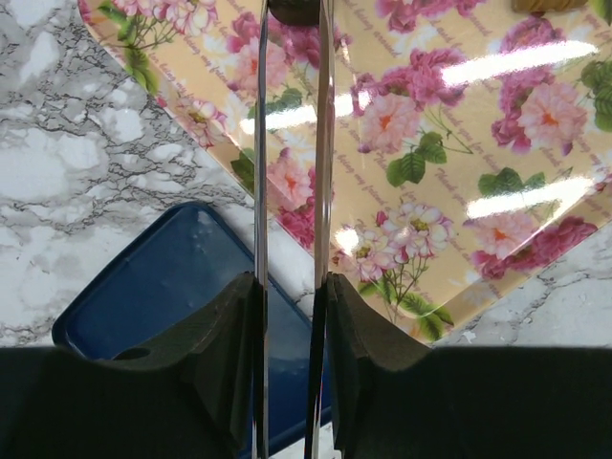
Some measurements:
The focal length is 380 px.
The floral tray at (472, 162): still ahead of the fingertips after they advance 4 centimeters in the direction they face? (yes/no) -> yes
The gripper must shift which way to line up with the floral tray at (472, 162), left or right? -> right
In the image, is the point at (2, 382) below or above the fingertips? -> below
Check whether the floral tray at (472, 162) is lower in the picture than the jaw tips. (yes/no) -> no
